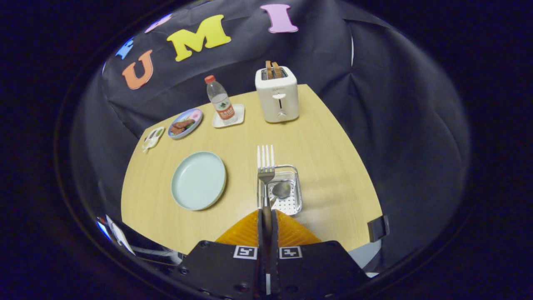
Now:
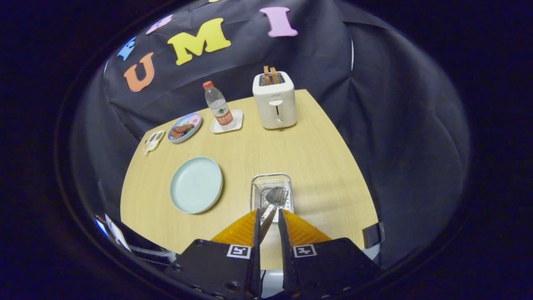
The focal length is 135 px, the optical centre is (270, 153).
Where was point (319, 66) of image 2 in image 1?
[320, 61]
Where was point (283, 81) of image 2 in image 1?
[285, 75]
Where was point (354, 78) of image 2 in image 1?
[354, 74]
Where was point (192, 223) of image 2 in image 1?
[195, 220]
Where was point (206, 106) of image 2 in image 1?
[208, 100]
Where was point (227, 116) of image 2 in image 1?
[229, 111]
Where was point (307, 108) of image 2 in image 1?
[309, 102]
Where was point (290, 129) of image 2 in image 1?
[293, 123]
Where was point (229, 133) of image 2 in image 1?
[231, 128]
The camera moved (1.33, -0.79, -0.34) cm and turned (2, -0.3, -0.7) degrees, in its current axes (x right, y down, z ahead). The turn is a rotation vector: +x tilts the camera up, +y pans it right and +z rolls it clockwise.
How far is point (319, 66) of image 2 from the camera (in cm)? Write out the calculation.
In image 1: (320, 61)
Lens distortion: too large to triangulate
Depth ≈ 60.8 cm
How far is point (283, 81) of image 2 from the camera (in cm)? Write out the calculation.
In image 1: (285, 75)
Lens distortion: too large to triangulate
Depth ≈ 39.1 cm
